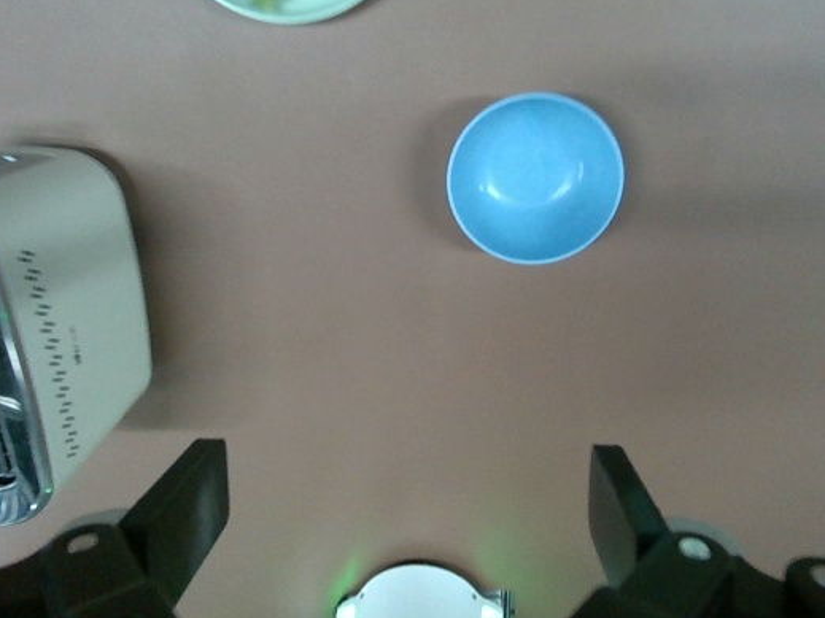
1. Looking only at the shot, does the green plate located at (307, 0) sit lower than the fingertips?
No.
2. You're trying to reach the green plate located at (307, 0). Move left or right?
Left.
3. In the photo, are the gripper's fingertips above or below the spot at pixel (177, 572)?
Above.
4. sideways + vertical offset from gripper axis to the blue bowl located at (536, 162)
8.3cm right and 10.0cm up.
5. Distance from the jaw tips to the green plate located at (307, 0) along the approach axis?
About 33.1cm.
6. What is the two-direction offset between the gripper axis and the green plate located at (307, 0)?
9.9cm left and 22.3cm up.
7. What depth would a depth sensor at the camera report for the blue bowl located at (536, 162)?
About 51.5cm.
